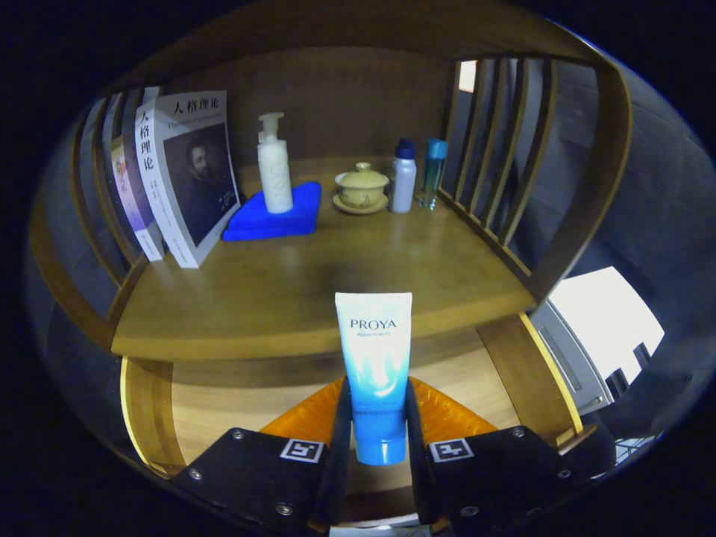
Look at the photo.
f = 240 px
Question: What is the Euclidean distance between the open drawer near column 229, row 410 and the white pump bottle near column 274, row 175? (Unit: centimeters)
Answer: approx. 37.6 centimeters

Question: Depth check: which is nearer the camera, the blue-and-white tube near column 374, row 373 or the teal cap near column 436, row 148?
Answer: the blue-and-white tube

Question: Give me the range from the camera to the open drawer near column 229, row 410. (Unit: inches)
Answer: approx. 9.4 inches

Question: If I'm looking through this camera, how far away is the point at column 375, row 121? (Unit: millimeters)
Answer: approx. 363 millimeters

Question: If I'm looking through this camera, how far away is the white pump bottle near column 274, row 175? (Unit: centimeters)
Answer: approx. 31.2 centimeters

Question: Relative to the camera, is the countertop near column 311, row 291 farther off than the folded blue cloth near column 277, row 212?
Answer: no

